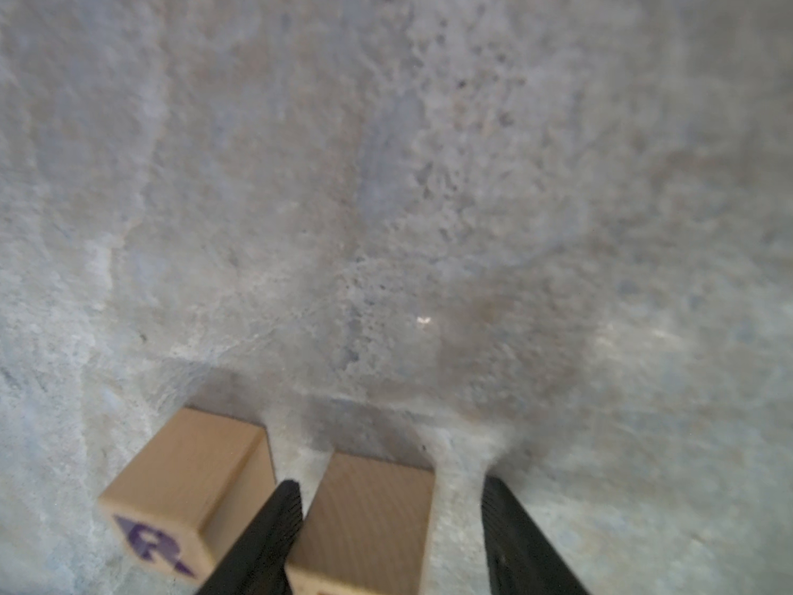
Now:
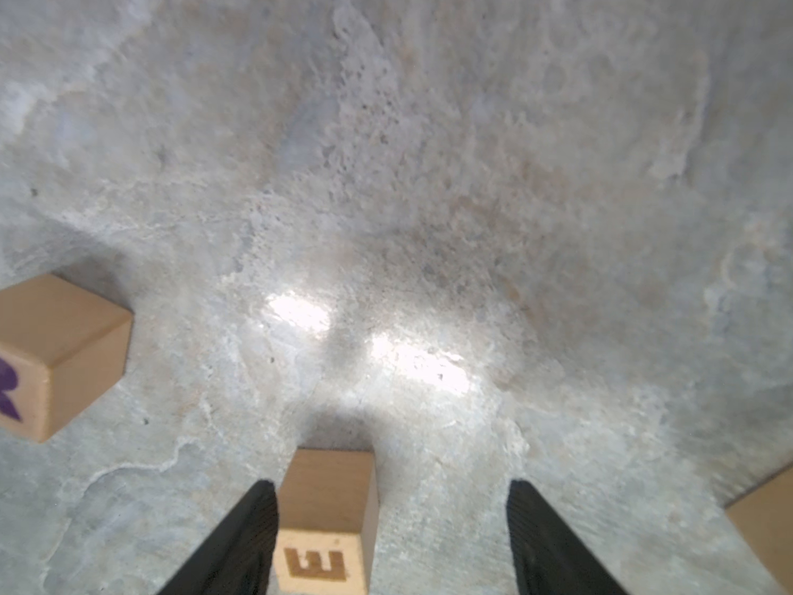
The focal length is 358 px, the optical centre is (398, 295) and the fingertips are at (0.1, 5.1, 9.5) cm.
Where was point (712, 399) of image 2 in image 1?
out of view
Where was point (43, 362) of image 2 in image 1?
[193, 526]
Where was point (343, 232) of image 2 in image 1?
[476, 277]
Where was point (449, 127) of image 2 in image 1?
[623, 45]
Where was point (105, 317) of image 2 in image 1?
[240, 445]
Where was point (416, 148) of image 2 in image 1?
[566, 108]
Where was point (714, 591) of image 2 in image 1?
out of view
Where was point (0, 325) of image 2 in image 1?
[152, 491]
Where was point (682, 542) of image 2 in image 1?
out of view
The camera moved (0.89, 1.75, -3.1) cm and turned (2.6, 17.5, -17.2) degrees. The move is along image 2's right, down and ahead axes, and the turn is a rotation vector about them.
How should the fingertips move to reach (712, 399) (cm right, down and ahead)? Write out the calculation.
In image 1: out of view, so can't triangulate
Depth: about 10.8 cm
Right of the camera = (x - centre x) * depth / focal length = (712 - 398) * 10.8 / 358 = 9.5 cm
Down from the camera = (y - centre y) * depth / focal length = (399 - 295) * 10.8 / 358 = 3.1 cm
From the fingertips = (right, down, depth) - fingertips = (9.5, 3.1, 10.8) - (0.1, 5.1, 9.5) = (9.4, -2.0, 1.3) cm
Between the fingers? no
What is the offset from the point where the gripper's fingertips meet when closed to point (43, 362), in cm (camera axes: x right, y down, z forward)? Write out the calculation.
In image 1: (193, 526)
Lens distortion: small
Without the rotation = (193, 526) rotated by (-2.6, -17.5, 17.2) degrees = (-96, 513)
Disparity in y = 513 - 362 = 151 px
Pixels from centre = 513 - 295 = 218 px
Depth = (focal length * move down - pixels from centre * move ahead) / disparity = (358 * 1.75 - 218 * (-3.1)) / 151 = (626.5 - (-675.8)) / 151 = 1302.3 / 151 = 8.6 cm
Right of the camera = (x - centre x) * depth / focal length = (43 - 398) * 8.6 / 358 = -8.5 cm
Down from the camera = (y - centre y) * depth / focal length = (362 - 295) * 8.6 / 358 = 1.6 cm
From the fingertips = (right, down, depth) - fingertips = (-8.5, 1.6, 8.6) - (0.1, 5.1, 9.5) = (-8.6, -3.5, -0.9) cm
Between the fingers? no
